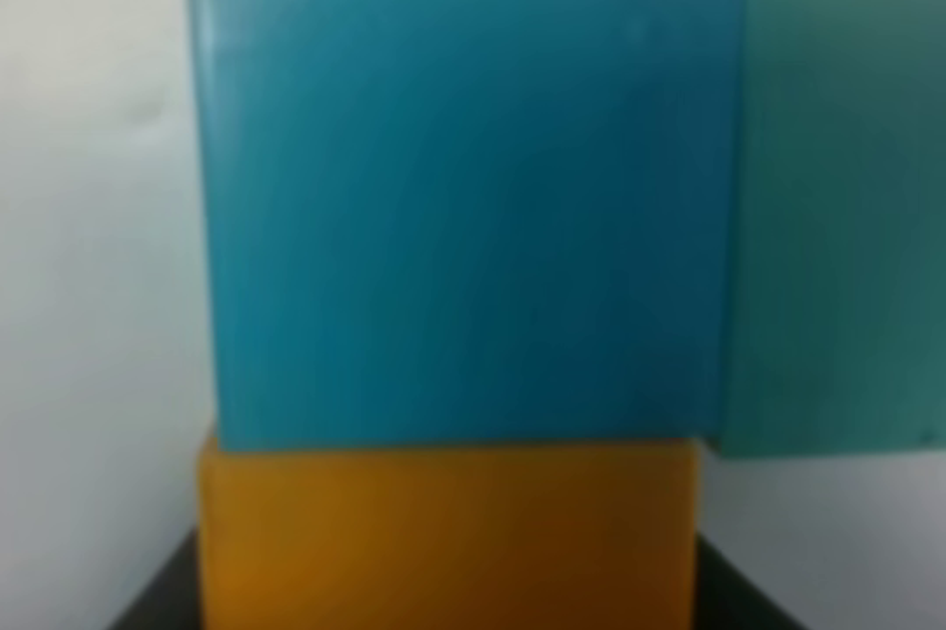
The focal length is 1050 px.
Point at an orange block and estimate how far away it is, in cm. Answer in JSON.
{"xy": [407, 581], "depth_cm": 9.6}
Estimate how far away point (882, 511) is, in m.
0.131
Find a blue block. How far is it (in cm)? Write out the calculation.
Position in the image: (468, 118)
Edge pixels: (203, 185), (732, 177)
Span in pixels = √((732 − 203)² + (185 − 177)²) = 529 px
Real span ≈ 4.4 cm
Distance = focal length × real span / span in pixels = 1050 × 4.4 / 529 = 8.7 cm
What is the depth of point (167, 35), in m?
0.113
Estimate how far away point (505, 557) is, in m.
0.095
